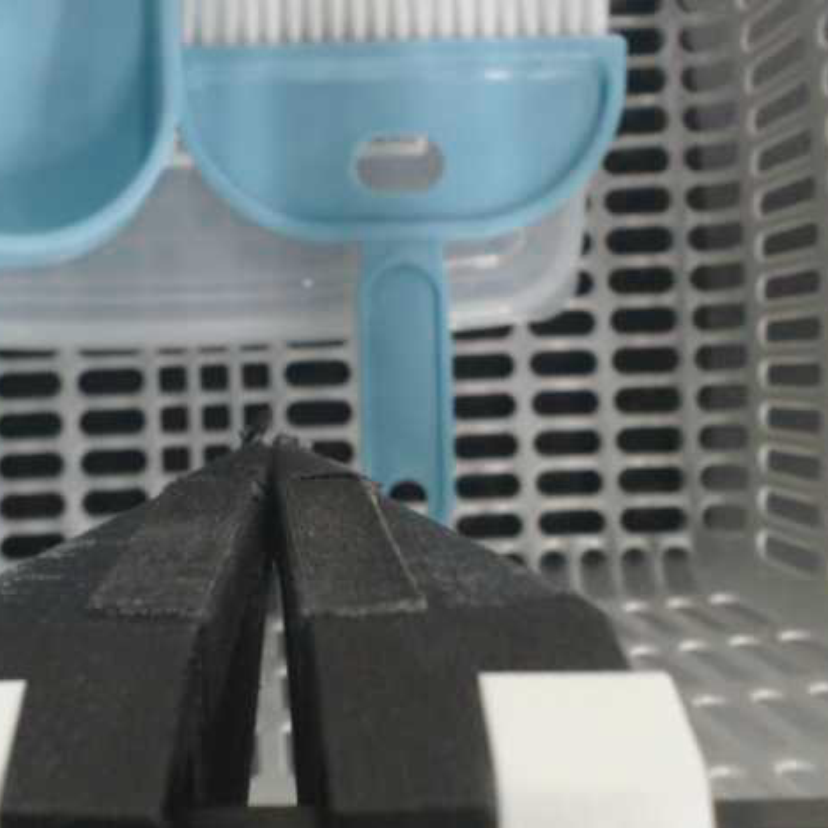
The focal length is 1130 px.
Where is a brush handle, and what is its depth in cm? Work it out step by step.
Position in the image: (406, 372)
Opposite edges: (360, 384), (450, 383)
Span in pixels = sqrt((450 - 360)**2 + (384 - 383)**2) = 90 px
Real span ~ 2.5 cm
Distance from the camera = focal length * real span / span in pixels = 1130 * 2.5 / 90 = 31.4 cm
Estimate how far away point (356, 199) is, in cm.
31.9
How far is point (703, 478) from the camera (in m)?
0.41
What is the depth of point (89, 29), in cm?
33.0
